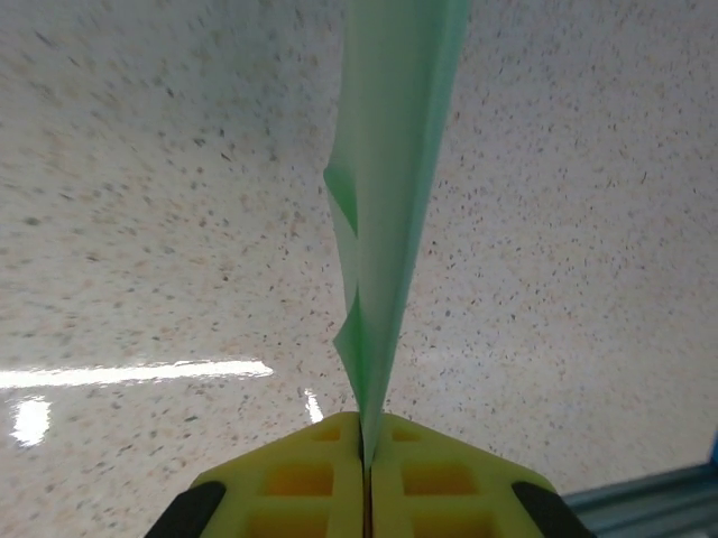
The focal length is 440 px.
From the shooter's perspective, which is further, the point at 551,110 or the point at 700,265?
the point at 700,265

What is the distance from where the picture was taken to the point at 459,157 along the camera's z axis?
23.6cm

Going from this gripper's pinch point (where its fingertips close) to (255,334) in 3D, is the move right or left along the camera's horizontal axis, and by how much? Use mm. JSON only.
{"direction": "left", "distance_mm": 53}

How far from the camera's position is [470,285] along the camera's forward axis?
0.854 ft

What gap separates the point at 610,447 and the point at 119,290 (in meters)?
0.382

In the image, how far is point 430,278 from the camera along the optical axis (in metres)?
0.248

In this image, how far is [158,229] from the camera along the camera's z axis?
18.7cm

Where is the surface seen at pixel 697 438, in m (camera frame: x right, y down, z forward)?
(0.320, 0.157, 0.414)

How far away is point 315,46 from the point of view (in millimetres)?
193

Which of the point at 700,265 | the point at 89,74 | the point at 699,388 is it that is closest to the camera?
the point at 89,74

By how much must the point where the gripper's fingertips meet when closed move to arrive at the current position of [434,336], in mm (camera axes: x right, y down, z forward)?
(42, 3, 166)

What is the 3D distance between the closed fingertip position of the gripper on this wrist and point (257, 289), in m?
0.131

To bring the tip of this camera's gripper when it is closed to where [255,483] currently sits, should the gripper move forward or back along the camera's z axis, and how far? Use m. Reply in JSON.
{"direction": "back", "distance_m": 0.030}

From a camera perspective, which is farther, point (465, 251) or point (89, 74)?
point (465, 251)

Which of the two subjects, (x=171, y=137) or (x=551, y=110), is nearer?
(x=171, y=137)

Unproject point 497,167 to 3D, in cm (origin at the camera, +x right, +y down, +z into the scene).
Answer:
(7.7, -6.0, 24.7)

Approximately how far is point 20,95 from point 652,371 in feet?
1.440

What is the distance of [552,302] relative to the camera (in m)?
0.291

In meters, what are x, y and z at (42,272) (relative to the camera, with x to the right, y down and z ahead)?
(-0.128, 0.000, 0.174)

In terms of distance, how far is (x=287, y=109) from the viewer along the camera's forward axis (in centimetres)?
19.5

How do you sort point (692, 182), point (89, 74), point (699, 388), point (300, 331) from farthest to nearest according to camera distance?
point (699, 388) > point (692, 182) > point (300, 331) > point (89, 74)

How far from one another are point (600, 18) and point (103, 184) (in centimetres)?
27.5

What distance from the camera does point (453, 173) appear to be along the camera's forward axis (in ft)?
0.777

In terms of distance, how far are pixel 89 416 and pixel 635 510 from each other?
0.456 meters

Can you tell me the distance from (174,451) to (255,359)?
0.195 ft

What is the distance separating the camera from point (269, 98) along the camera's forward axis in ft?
0.627

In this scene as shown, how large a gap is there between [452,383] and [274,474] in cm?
22.1
